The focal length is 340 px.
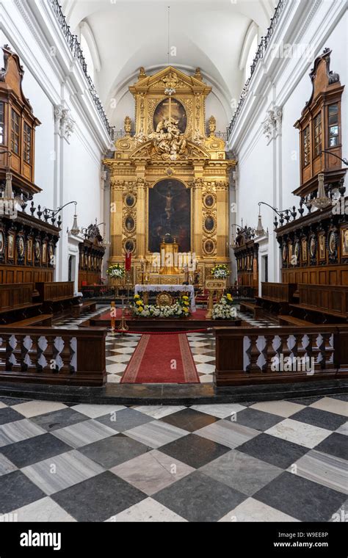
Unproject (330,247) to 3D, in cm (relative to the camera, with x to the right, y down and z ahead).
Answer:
(380, -76, 823)

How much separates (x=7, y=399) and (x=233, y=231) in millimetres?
18689

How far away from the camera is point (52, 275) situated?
12.3m

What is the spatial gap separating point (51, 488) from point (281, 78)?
14070mm

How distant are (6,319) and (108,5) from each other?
1526 cm

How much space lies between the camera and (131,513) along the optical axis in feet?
6.21

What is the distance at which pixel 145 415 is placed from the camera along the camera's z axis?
3309mm

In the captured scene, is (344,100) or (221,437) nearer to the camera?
(221,437)

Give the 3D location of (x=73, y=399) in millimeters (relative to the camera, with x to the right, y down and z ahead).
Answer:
(-1090, 1304, 3668)

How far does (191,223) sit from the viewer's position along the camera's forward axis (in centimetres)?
2053

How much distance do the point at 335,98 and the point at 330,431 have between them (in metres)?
7.89

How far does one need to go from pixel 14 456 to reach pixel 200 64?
76.7 feet

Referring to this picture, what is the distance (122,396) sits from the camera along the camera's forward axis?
3.66 metres

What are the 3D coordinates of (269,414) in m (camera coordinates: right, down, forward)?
(0.93, 1.33, 3.33)

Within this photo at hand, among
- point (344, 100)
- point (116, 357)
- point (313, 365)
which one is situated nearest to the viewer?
point (313, 365)

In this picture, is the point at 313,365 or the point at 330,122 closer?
the point at 313,365

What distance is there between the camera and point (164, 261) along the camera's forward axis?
62.1 ft

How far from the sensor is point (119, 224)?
20625 mm

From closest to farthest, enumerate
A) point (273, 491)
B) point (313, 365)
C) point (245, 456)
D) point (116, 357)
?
point (273, 491) → point (245, 456) → point (313, 365) → point (116, 357)

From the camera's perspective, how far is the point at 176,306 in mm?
9336

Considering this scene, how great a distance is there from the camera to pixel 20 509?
1923 mm

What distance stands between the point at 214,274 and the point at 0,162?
9.56m

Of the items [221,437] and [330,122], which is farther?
[330,122]
